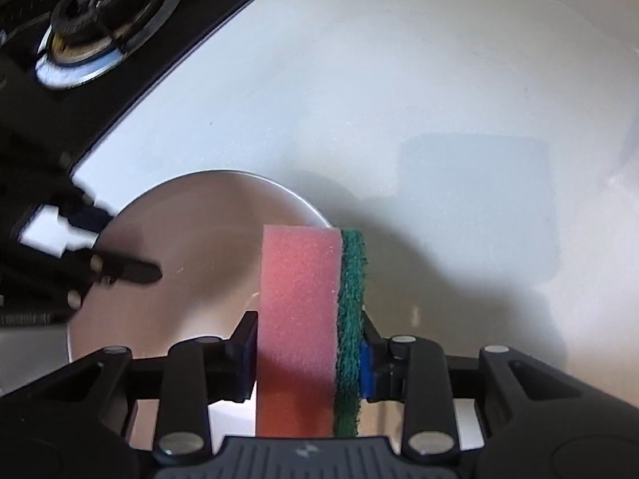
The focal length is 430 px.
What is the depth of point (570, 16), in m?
0.29
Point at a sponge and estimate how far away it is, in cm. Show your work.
Location: (311, 299)
Edges: (258, 330), (361, 335)
Apparent span = √((361 − 258)² + (335 − 330)²) = 103 px
Real span ≈ 2.8 cm
Distance from the camera = focal length × real span / apparent span = 430 × 2.8 / 103 = 11.7 cm
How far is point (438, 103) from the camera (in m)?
0.29
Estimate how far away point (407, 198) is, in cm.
27.1
